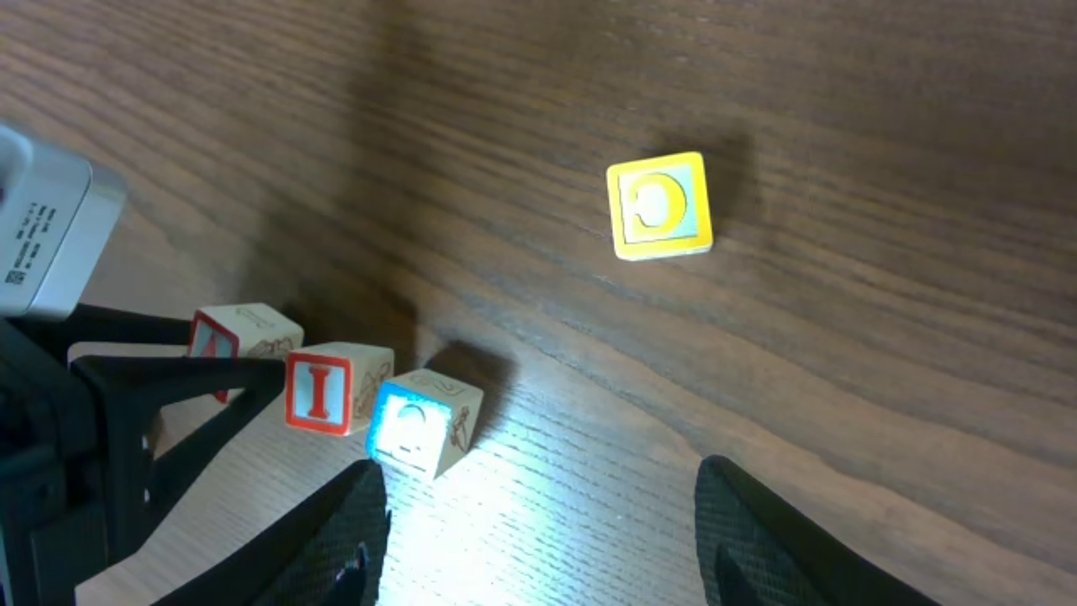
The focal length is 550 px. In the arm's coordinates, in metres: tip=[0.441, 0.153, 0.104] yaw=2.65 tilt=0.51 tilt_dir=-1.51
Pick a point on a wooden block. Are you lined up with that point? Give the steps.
Wooden block: at (421, 436)
Where the gripper would land: (619, 394)
Gap right in the image ≈ -0.065 m
Gap up in the image ≈ -0.014 m
Image right, in the arm's axes = (cos(yaw), sin(yaw)) = (cos(2.65), sin(2.65)) = (-0.882, 0.472)
Image up, in the arm's axes = (-sin(yaw), cos(yaw)) = (-0.472, -0.882)
Move = gap right × image right + gap up × image up = -0.065 × (-0.882, 0.472) + (-0.014) × (-0.472, -0.882) = (0.064, -0.018) m
Target = tip + move = (0.441, 0.153) + (0.064, -0.018) = (0.505, 0.135) m
Distance to move = √(0.064² + (-0.018)²) = 0.066 m
Lined up (within 0.02 m)? 0.066 ≥ 0.02, so no
